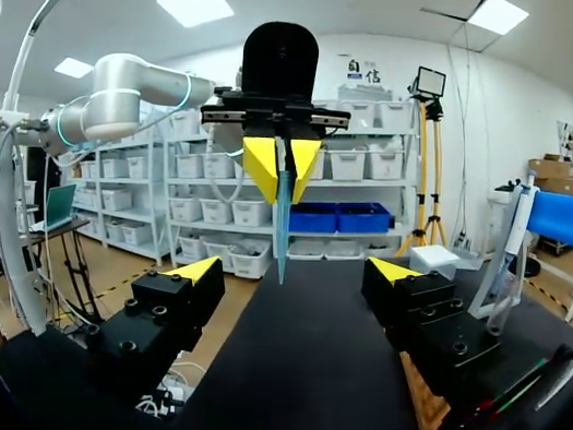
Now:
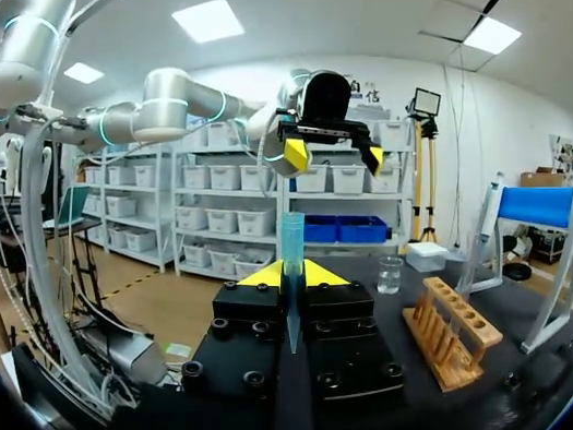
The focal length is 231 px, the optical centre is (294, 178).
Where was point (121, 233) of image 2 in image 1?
[118, 226]
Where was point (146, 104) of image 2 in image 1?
[94, 97]
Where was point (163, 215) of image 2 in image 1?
[157, 207]
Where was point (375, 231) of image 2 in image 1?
[377, 221]
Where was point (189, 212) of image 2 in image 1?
[183, 203]
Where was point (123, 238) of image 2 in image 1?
[120, 232]
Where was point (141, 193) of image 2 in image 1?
[135, 185]
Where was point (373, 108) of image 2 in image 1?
[374, 89]
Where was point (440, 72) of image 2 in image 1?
[444, 52]
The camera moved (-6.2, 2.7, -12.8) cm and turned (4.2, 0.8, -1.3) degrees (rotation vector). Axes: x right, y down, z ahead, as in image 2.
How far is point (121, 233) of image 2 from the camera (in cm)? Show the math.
Same point in image 1: (118, 226)
Lens distortion: too large to triangulate
Estimated depth ≈ 233.8 cm
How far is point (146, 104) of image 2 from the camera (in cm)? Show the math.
Same point in image 1: (94, 97)
Lens distortion: too large to triangulate
Estimated depth ≈ 45.3 cm
